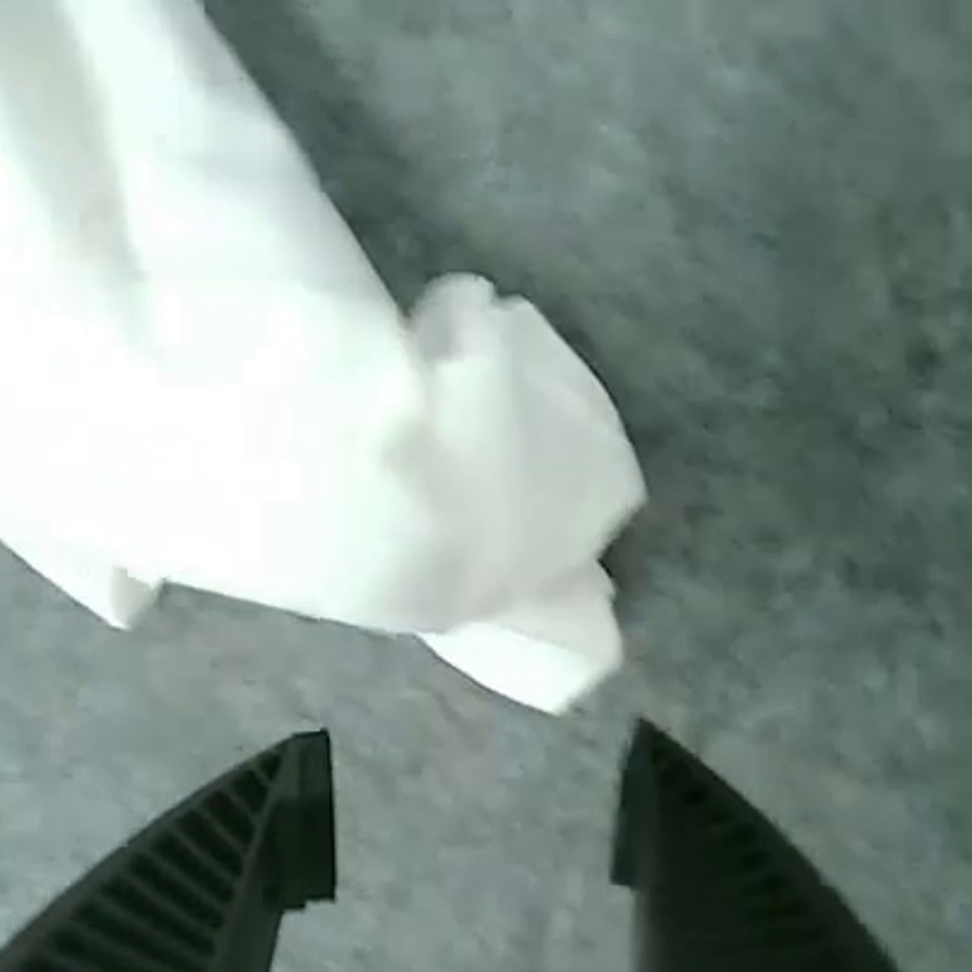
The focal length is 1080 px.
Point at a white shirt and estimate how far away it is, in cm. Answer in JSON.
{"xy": [135, 362], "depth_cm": 15.8}
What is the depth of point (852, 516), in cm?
19.7
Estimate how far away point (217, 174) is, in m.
0.157
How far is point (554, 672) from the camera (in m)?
0.193
